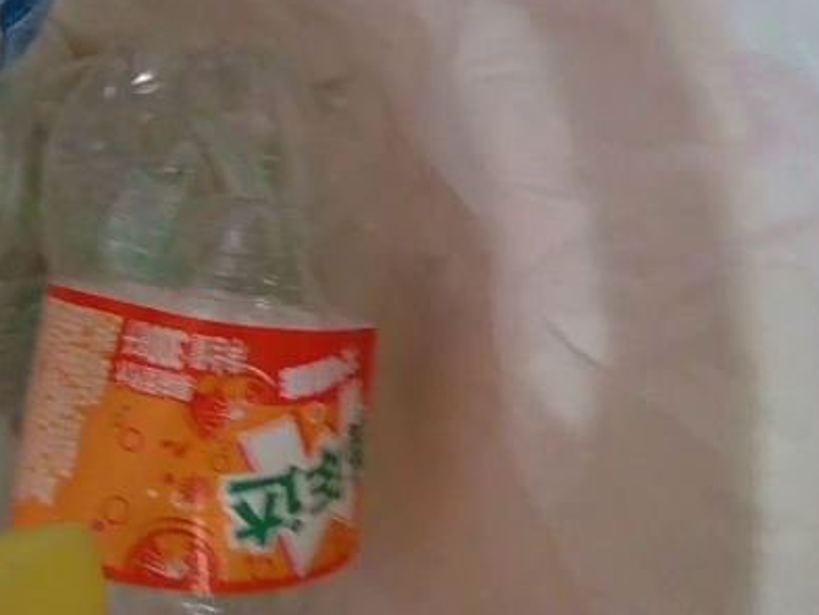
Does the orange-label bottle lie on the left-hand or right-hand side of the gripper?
left
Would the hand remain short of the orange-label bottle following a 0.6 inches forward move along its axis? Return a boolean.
True
